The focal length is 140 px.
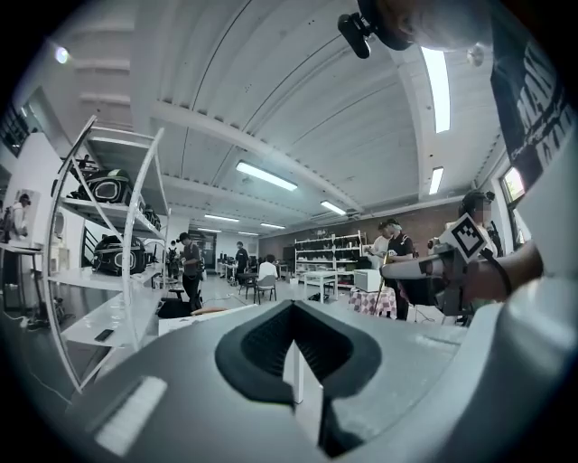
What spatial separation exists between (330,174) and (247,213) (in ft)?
11.970

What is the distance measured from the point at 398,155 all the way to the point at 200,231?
6.852 meters

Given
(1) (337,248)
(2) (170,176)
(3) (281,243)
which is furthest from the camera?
(3) (281,243)

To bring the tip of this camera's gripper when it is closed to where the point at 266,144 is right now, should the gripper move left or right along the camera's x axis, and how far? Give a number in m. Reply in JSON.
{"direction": "left", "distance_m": 0.364}

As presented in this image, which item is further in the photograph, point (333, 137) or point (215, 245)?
point (215, 245)

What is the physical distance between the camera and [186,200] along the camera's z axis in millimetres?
3677

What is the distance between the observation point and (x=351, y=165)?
232.2cm

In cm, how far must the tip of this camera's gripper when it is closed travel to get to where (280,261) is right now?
607.4

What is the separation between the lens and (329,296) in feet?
11.642

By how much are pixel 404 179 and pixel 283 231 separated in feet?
16.064

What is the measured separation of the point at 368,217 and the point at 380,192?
120.5cm

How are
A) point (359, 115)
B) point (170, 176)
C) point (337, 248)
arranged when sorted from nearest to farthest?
1. point (359, 115)
2. point (170, 176)
3. point (337, 248)

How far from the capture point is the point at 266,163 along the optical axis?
235.3cm

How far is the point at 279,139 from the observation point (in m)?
1.799

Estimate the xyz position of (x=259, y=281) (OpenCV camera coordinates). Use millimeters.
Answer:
(-709, 1152, 3023)

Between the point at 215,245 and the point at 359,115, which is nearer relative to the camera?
the point at 359,115

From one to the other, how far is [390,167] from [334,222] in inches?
122.72

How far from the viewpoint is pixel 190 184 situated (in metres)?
2.703

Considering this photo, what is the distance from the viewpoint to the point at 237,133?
5.045ft

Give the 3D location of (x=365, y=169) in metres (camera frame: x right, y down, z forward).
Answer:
(1.514, -1.264, 2.408)

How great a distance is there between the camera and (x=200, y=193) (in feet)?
11.013

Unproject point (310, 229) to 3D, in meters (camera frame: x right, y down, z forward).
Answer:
(0.842, -0.123, 5.683)

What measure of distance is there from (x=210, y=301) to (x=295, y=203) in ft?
12.083

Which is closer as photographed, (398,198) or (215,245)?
(398,198)

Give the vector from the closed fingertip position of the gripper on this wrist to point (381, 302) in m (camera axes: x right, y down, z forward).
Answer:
(1.098, 0.800, 1.255)

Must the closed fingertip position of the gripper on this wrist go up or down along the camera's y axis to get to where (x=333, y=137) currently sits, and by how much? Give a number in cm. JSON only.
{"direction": "up", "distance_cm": 144.0}

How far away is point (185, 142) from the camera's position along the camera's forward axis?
63.48 inches
